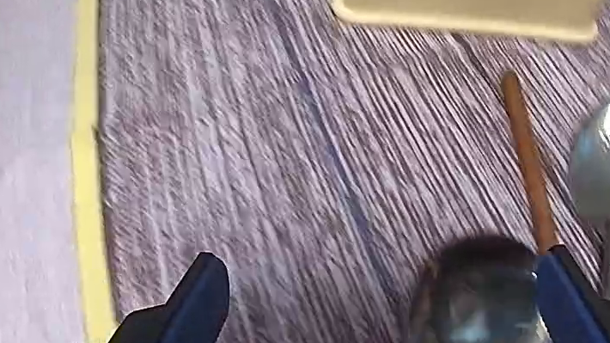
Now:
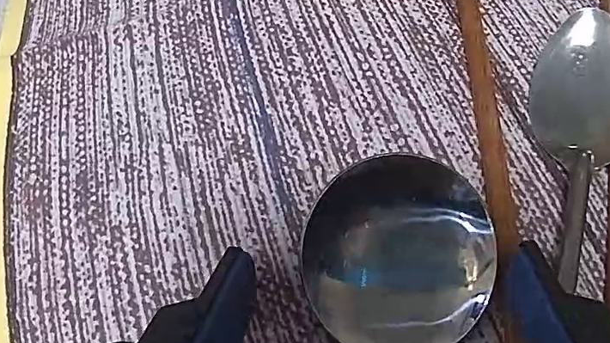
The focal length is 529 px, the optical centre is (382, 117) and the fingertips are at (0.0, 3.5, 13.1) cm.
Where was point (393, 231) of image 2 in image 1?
[473, 294]
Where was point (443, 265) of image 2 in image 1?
[514, 319]
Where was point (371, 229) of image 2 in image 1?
[455, 293]
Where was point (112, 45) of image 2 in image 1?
[197, 122]
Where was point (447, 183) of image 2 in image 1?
[519, 257]
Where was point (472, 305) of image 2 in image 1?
out of view
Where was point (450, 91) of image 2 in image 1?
[504, 169]
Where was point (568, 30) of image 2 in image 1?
[600, 116]
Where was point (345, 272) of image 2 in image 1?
[437, 328]
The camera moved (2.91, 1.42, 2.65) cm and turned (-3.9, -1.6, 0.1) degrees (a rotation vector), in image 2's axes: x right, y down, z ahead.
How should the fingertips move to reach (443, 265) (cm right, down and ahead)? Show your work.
In image 1: (514, 319)
Lens distortion: too large to triangulate
Depth ≈ 11.1 cm
Right of the camera = (x − centre x) × depth ÷ focal length = (443 − 382) × 11.1 ÷ 529 = 1.3 cm
Down from the camera = (y − centre y) × depth ÷ focal length = (265 − 117) × 11.1 ÷ 529 = 3.1 cm
From the fingertips = (right, down, depth) − fingertips = (1.3, 3.1, 11.1) − (0.0, 3.5, 13.1) = (1.3, -0.4, -2.0) cm
Would closing now pinch that exact spot? yes
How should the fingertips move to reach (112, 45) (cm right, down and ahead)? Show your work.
In image 1: (197, 122)
Lens distortion: too large to triangulate
Depth ≈ 16.4 cm
Right of the camera ≈ -9.3 cm
Down from the camera ≈ -2.5 cm
From the fingertips = (right, down, depth) − fingertips = (-9.3, -2.5, 16.4) − (0.0, 3.5, 13.1) = (-9.3, -6.0, 3.3) cm
Would closing now pinch that exact spot? no
